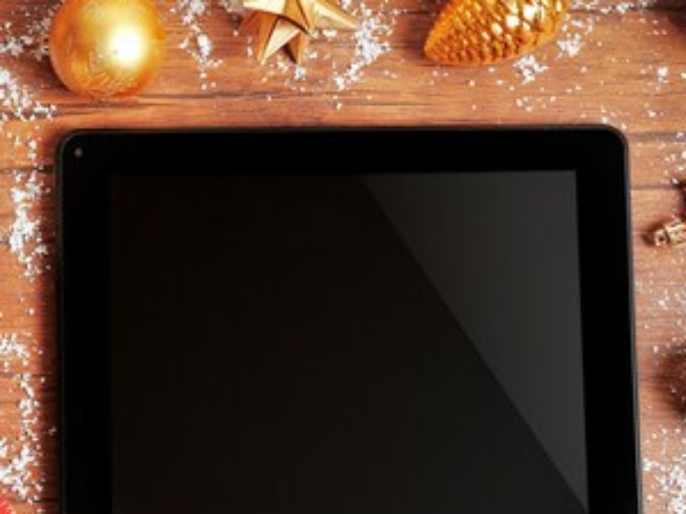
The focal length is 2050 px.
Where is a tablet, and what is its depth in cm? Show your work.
Position in the image: (347, 352)
Edge pixels: (63, 347), (632, 352)
Apparent size = √((632 − 63)² + (352 − 347)²) = 569 px
Physical size ≈ 24.1 cm
Depth = focal length × physical size ÷ apparent size = 2050 × 24.1 ÷ 569 = 86.8 cm
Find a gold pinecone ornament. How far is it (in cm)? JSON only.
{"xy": [503, 12], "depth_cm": 85.2}
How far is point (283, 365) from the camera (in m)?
0.868
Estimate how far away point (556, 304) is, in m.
0.869
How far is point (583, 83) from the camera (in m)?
0.891
